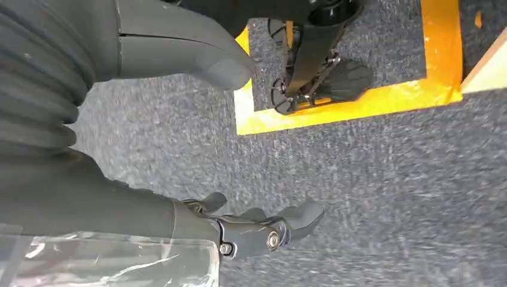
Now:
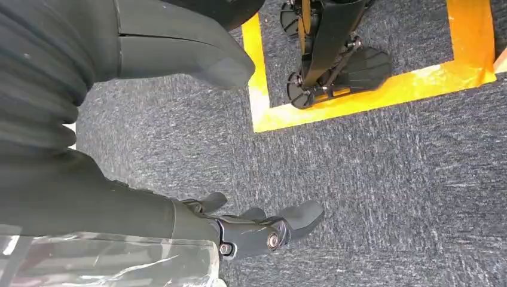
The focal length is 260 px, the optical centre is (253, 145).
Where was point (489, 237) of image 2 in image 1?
[449, 244]
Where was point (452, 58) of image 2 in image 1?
[425, 76]
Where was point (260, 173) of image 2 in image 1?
[241, 175]
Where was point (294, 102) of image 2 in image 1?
[277, 108]
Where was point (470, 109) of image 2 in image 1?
[438, 124]
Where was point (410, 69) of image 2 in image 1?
[387, 83]
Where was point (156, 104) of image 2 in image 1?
[141, 101]
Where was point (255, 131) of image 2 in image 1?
[238, 133]
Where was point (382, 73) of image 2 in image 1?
[362, 86]
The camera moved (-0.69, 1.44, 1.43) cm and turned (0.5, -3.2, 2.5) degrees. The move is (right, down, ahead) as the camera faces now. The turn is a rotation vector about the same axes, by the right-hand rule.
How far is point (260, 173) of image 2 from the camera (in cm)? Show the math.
Same point in image 1: (241, 175)
Lens distortion: small
With the camera's turn undone = (241, 175) rotated by (-0.5, 3.2, -2.5) degrees = (257, 177)
Shift in y = 177 - 173 = 4 px, too small to triangulate
Estimated depth ≈ 73.4 cm
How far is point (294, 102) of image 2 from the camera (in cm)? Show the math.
Same point in image 1: (277, 108)
Lens distortion: small
With the camera's turn undone = (277, 108) rotated by (-0.5, 3.2, -2.5) degrees = (290, 109)
Shift in y = 109 - 102 = 7 px, too small to triangulate
Estimated depth ≈ 66.5 cm
